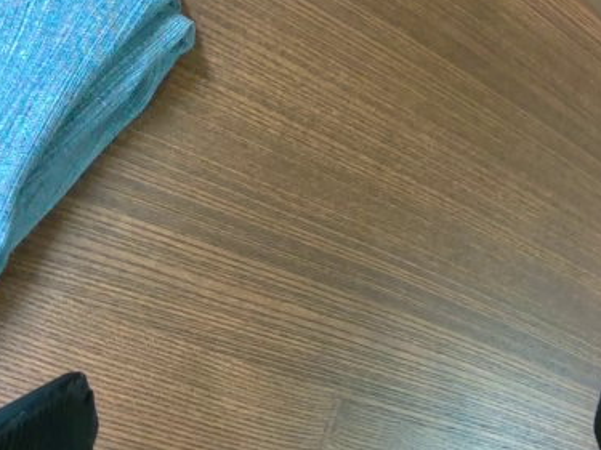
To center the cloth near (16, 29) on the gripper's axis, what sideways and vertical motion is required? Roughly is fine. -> 11 cm to the left, then 5 cm up.
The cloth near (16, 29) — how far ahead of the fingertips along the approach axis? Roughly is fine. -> 11 cm.
